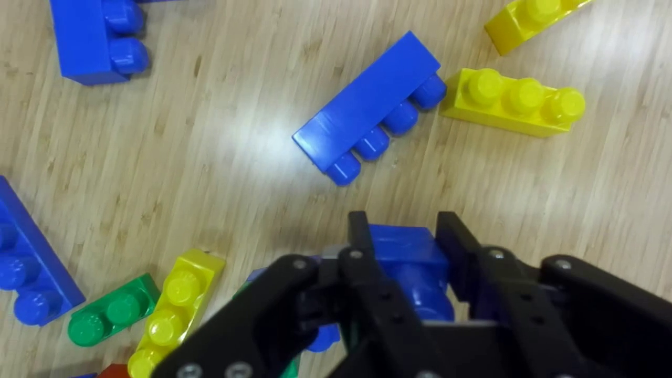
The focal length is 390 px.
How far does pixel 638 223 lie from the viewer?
0.356 m

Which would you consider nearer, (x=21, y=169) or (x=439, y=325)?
(x=439, y=325)

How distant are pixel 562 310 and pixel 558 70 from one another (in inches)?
11.93

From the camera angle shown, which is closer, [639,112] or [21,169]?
[21,169]

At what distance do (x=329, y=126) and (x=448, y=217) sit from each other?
16.0 cm

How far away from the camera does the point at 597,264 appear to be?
35.5cm

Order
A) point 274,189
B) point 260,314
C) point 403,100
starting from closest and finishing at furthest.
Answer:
point 260,314 < point 403,100 < point 274,189

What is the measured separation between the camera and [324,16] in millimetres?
329

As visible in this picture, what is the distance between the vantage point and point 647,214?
0.356m

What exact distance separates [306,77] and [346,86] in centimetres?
4.7

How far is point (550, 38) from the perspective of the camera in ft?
1.133

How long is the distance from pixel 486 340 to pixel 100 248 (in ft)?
1.075

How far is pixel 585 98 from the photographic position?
35.0 cm

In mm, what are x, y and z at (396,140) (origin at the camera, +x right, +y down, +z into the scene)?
(53, -44, 334)

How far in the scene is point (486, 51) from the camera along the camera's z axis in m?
0.338

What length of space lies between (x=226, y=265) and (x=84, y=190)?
13.1 cm

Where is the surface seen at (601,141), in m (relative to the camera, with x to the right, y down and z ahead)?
(0.243, -0.045, 0.352)

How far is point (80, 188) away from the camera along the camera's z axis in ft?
1.043

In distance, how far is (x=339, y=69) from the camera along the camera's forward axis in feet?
1.082

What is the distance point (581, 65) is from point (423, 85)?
16.2cm

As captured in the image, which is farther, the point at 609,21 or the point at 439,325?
the point at 609,21

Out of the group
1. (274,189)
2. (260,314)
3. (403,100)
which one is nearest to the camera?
(260,314)

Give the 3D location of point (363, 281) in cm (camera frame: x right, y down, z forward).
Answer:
(0.8, 2.5, 10.6)
